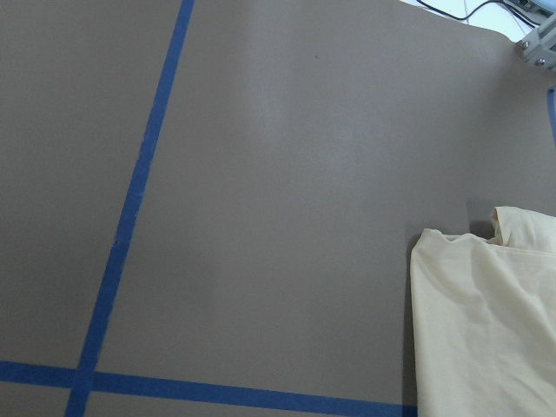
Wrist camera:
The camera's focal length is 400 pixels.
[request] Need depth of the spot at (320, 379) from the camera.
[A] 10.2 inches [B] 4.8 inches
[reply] [A] 10.2 inches
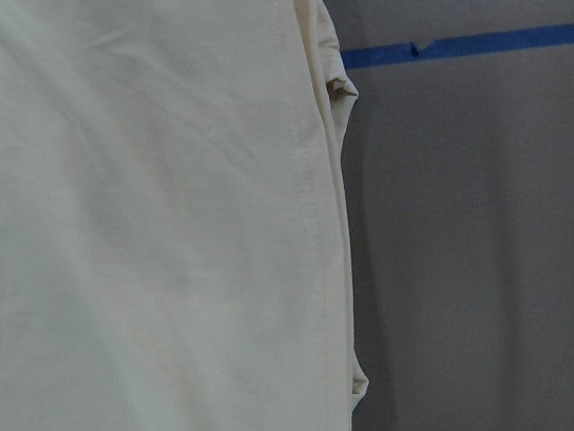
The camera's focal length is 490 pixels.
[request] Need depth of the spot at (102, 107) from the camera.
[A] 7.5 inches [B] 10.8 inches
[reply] [B] 10.8 inches
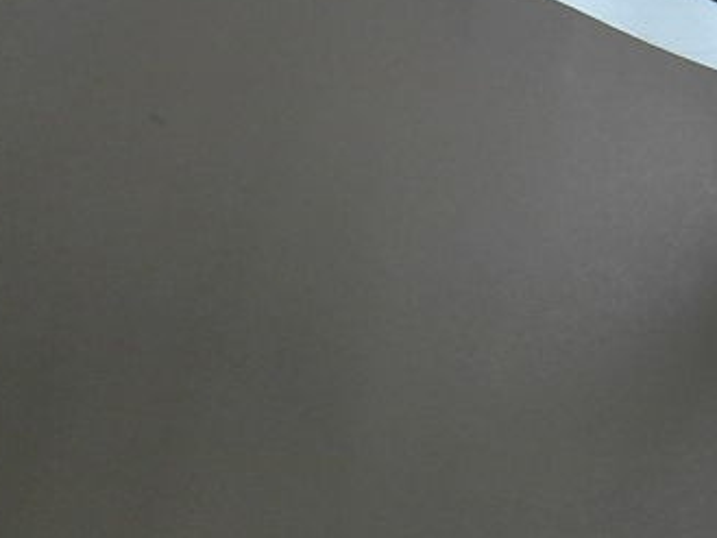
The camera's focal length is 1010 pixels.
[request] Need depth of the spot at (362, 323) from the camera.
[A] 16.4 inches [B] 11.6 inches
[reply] [B] 11.6 inches
